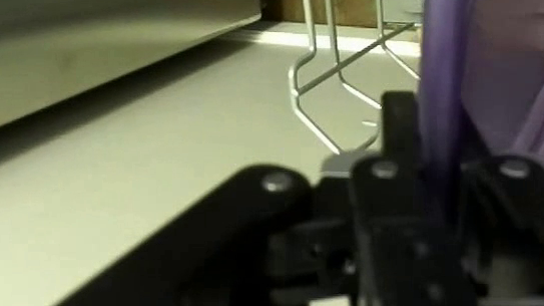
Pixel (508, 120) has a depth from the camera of 21.0 cm.
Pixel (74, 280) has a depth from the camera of 60.7 cm.
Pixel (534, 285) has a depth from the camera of 11.3 cm.
